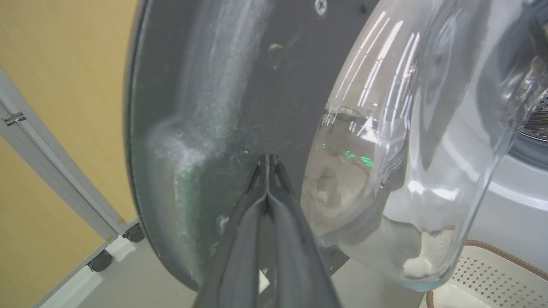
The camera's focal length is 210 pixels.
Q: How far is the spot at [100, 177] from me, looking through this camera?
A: approx. 67.8 cm
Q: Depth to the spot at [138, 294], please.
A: approx. 63.7 cm
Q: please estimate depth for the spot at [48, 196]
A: approx. 57.7 cm
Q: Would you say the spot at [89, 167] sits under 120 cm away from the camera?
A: yep
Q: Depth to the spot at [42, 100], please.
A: approx. 52.6 cm
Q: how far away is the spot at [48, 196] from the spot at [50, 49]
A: approx. 41.3 cm
